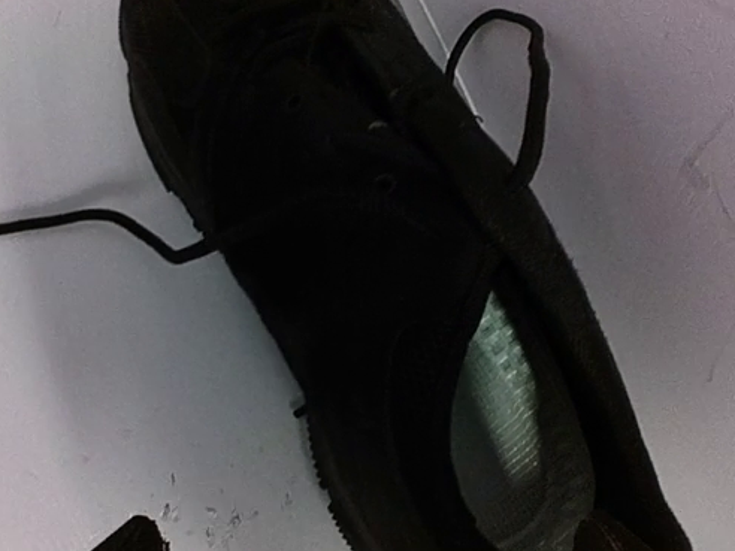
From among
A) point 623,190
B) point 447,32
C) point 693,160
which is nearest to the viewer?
point 693,160

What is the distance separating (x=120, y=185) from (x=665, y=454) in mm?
237

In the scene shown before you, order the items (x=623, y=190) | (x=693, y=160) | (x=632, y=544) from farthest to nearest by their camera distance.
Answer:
(x=623, y=190)
(x=693, y=160)
(x=632, y=544)

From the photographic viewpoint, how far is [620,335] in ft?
0.591

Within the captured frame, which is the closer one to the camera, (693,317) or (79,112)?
(693,317)

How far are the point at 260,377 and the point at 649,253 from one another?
14.4 cm

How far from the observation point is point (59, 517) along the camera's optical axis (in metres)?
0.155

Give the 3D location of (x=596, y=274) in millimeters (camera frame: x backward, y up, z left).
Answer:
(-183, 1, -87)

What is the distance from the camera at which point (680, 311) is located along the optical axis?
0.506ft

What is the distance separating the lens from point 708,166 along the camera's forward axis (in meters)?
0.128

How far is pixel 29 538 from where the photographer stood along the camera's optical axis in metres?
0.151

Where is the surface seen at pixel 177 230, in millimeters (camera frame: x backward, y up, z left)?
(-179, 17, 69)

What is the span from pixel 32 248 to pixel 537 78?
19.8 cm

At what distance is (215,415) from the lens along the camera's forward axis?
0.574 feet

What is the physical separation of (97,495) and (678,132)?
0.763ft

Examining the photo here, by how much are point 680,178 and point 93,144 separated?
0.678 feet

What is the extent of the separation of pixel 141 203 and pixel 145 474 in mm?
99

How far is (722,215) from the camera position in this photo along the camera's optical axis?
12.9 cm

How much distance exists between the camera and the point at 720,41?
0.108 m

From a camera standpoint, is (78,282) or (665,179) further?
(78,282)

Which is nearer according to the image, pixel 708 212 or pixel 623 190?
pixel 708 212

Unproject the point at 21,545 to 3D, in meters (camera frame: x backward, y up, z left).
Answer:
(-0.149, -0.104, 0.135)

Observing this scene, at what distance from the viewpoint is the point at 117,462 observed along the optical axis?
6.46 inches
